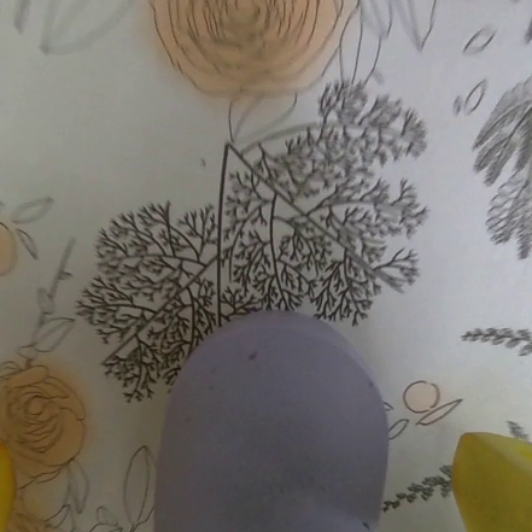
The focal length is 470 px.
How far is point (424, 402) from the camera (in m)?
0.101
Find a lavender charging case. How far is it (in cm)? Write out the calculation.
Pixel: (268, 446)
Edges: (161, 445), (387, 445)
Size in pixels = 387 − 161 = 226 px
True size ≈ 3.9 cm
Distance from the camera = focal length × true size / size in pixels = 470 × 3.9 / 226 = 8.1 cm
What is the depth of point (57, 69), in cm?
10.2
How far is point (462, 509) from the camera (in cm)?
9.2
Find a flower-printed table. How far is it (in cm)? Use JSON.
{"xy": [75, 109], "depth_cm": 10.3}
